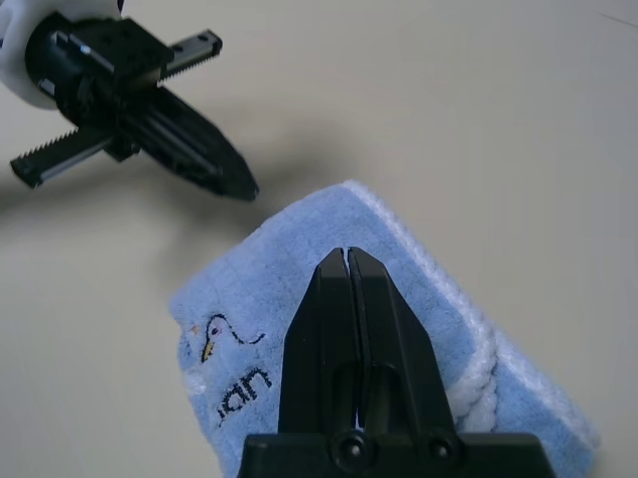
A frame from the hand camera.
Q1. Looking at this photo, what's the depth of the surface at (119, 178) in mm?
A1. 301

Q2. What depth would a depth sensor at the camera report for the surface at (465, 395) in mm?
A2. 153

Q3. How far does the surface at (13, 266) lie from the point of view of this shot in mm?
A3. 268

